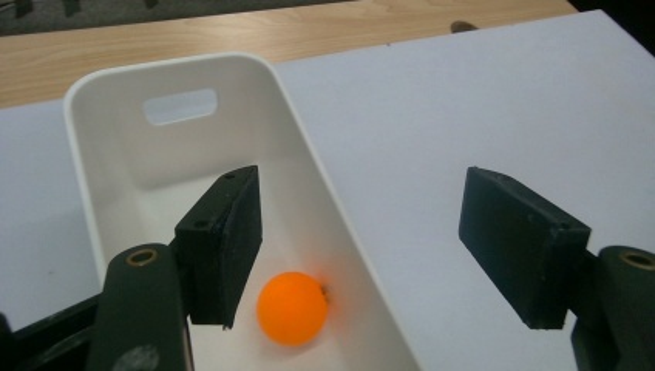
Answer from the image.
<question>Measured side to side, is the orange ball larger than 10 centimetres? If it isn't there, say "null".</question>
<answer>no</answer>
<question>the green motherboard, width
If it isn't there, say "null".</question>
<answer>null</answer>
